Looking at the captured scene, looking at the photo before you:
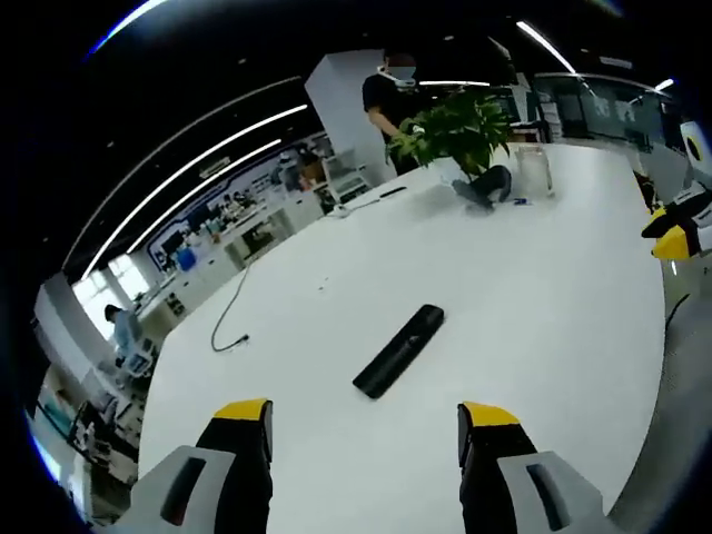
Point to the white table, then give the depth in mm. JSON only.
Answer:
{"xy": [556, 323], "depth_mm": 220}

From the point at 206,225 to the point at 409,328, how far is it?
215.48 inches

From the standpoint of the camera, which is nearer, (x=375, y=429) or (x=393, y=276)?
(x=375, y=429)

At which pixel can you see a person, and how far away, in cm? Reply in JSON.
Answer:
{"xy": [389, 100], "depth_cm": 107.4}

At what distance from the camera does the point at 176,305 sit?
8.554 feet

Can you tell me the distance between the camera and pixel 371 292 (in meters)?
0.428

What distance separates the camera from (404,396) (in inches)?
9.56

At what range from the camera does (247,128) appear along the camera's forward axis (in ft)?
11.025

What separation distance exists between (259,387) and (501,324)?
1.231ft

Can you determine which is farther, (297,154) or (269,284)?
(297,154)

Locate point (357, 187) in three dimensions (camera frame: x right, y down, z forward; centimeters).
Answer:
(-13.4, -120.5, 268.0)

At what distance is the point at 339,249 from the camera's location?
64.8 centimetres

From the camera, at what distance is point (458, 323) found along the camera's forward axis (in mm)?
293

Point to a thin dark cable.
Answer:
(214,334)

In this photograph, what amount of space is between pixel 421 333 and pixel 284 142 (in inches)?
210.79

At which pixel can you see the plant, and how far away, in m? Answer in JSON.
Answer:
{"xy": [462, 128], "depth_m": 0.443}

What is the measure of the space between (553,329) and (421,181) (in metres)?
0.853

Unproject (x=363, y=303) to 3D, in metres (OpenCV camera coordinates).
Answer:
(-0.010, 0.029, 0.411)

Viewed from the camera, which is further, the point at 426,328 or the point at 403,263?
the point at 403,263

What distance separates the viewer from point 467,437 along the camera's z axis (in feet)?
0.241

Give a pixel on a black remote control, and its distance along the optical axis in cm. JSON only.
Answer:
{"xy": [398, 352], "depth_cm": 28.2}

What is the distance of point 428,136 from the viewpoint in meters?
0.517
